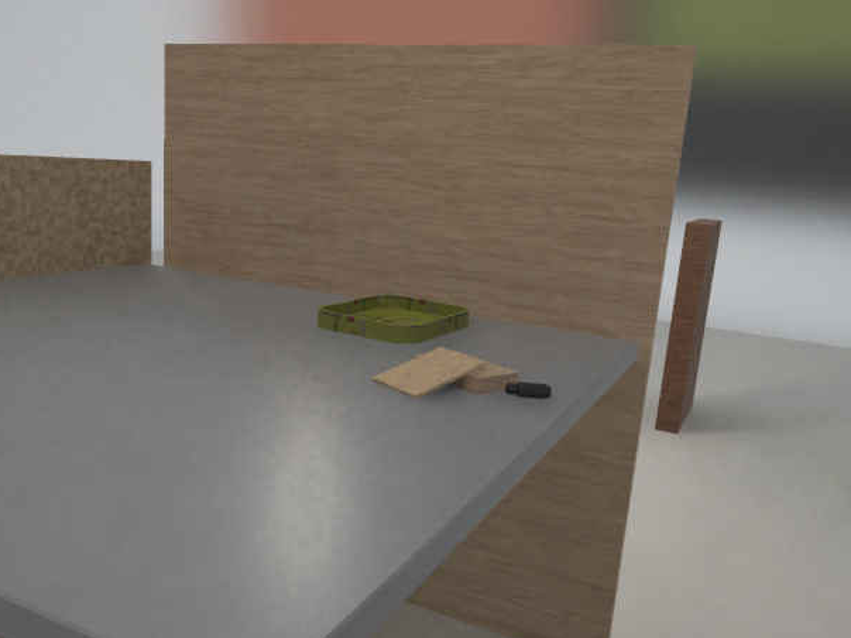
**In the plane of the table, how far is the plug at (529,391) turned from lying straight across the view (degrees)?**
roughly 2 deg

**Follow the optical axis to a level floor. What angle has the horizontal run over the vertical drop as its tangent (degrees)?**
roughly 79 deg

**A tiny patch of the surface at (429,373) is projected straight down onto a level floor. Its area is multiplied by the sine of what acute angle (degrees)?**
roughly 76 deg

